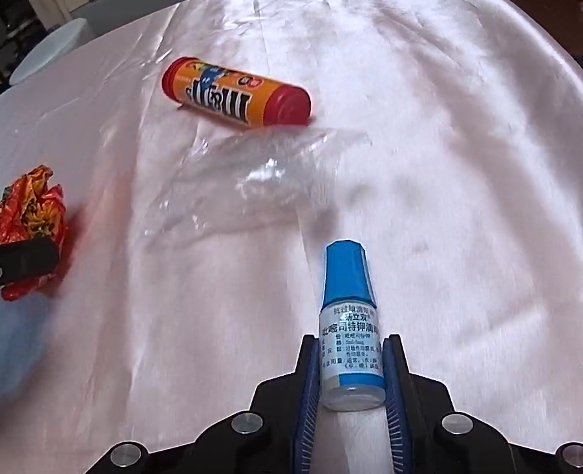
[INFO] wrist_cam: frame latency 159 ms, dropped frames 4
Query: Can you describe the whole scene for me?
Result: A black gripper is at a small white bottle with a blue cap, on a pale, wrinkled cloth. Farther back are a clear plastic piece and an orange-red tube with colorful printing. At the left edge, there is a shiny red and gold wrapped item beside a black object.
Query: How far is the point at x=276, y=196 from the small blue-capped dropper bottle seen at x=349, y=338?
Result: 8.3 centimeters
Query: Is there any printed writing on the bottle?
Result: Yes, the bottle has printed writing on its label.
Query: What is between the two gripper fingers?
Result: The small blue-capped bottle.
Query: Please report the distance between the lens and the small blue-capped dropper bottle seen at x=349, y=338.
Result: 11.1 centimeters
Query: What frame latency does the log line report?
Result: 159 ms
